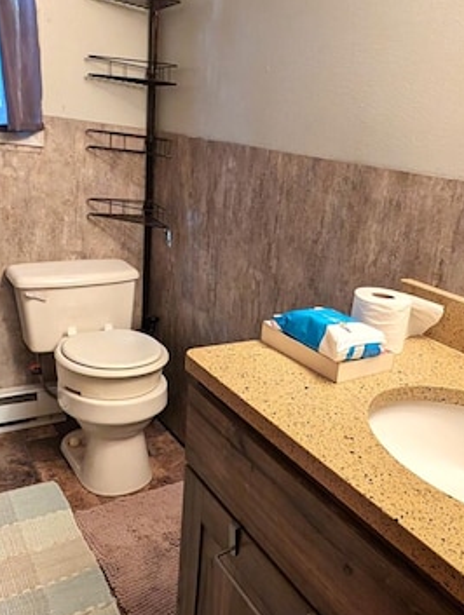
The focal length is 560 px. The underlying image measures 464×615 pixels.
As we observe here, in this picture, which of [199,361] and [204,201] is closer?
[199,361]

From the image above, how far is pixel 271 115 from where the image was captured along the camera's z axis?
64.2 inches

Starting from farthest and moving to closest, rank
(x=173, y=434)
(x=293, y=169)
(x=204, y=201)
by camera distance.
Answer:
(x=173, y=434)
(x=204, y=201)
(x=293, y=169)

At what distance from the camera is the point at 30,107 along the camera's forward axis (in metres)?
2.08

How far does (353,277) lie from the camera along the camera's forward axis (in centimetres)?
138

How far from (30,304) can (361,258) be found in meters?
1.24

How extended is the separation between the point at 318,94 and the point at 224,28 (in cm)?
55

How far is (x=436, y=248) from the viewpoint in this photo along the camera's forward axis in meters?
1.16

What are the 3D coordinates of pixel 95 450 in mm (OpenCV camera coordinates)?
(-449, 500, 1990)

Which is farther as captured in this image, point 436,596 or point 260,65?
point 260,65

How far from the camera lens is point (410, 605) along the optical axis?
574 mm

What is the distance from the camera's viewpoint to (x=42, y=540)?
1.77 metres

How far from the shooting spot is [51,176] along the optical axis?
2220mm

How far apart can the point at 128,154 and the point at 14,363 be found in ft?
3.08

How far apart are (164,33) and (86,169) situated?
58 cm

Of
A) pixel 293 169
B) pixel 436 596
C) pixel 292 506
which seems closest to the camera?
pixel 436 596

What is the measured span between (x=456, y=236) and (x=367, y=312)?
28 cm

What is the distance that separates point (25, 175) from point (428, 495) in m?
1.96

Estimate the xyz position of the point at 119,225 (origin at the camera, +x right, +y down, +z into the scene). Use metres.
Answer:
(-0.43, -0.32, 2.39)

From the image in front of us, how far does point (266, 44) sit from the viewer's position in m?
1.63

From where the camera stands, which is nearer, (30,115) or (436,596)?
(436,596)

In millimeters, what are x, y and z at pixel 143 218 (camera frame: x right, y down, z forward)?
(-338, -357, 2414)

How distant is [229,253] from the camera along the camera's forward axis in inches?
74.0
